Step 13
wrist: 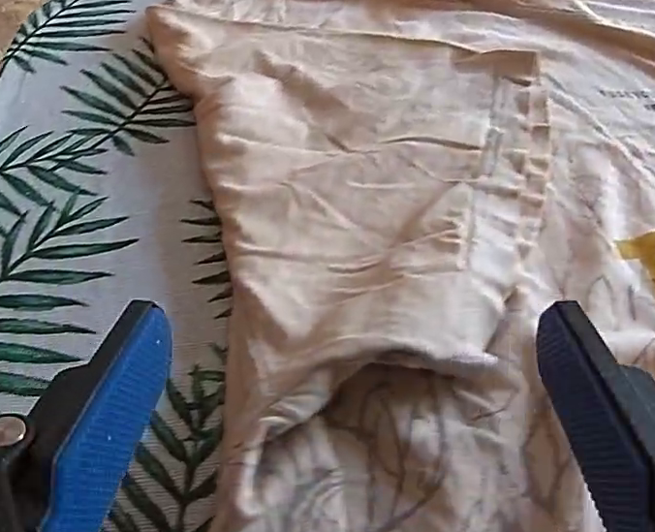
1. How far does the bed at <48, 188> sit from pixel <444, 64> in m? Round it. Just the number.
0.19
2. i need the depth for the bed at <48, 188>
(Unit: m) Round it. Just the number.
0.22
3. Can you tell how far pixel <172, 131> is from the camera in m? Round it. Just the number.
0.24
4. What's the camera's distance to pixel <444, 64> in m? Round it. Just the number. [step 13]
0.27
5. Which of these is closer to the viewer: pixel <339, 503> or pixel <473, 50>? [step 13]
pixel <339, 503>
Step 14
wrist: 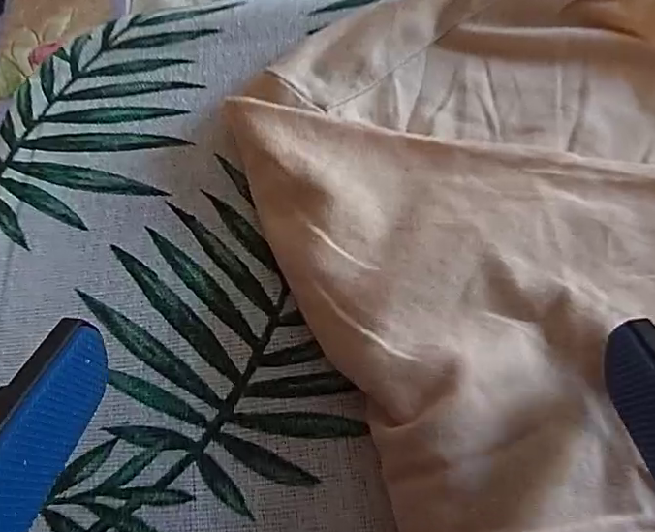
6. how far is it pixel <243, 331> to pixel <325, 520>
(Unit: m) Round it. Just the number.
0.05
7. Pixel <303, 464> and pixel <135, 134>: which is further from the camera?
pixel <135, 134>
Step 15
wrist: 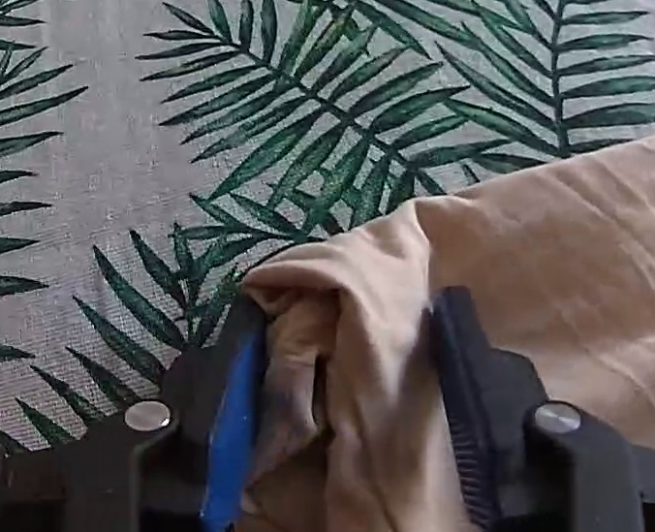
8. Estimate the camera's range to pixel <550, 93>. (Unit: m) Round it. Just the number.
0.16
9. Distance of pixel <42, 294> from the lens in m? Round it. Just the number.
0.13
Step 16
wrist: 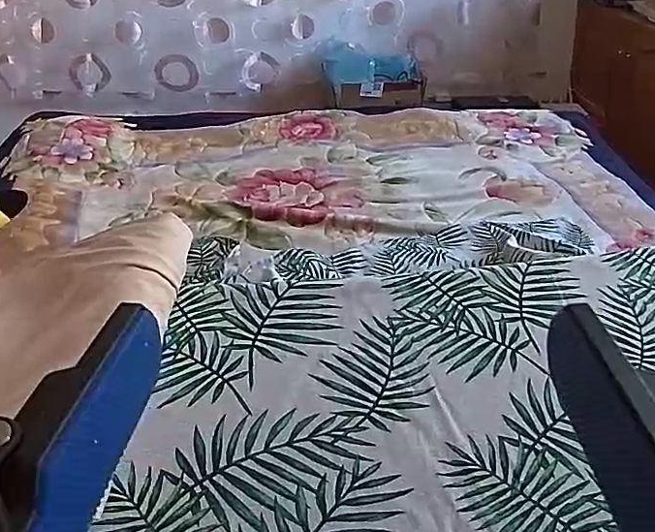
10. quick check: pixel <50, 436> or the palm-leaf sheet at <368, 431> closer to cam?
pixel <50, 436>
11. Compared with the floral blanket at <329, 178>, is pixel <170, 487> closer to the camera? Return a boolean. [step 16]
true
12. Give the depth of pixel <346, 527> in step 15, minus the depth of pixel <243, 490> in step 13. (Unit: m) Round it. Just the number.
-0.03
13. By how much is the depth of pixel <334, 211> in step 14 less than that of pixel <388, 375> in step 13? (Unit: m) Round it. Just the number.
0.04
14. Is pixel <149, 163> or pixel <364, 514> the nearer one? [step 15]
pixel <364, 514>
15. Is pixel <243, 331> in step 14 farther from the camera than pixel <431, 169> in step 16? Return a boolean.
false
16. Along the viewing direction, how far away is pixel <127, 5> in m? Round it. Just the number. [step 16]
1.86
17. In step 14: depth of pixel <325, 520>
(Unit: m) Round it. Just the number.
0.11
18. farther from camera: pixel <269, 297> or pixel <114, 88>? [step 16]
pixel <114, 88>
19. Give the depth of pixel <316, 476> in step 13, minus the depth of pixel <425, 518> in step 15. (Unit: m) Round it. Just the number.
0.05
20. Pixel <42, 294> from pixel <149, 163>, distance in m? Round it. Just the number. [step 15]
0.04
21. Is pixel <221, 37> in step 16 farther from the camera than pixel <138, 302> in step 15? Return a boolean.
true
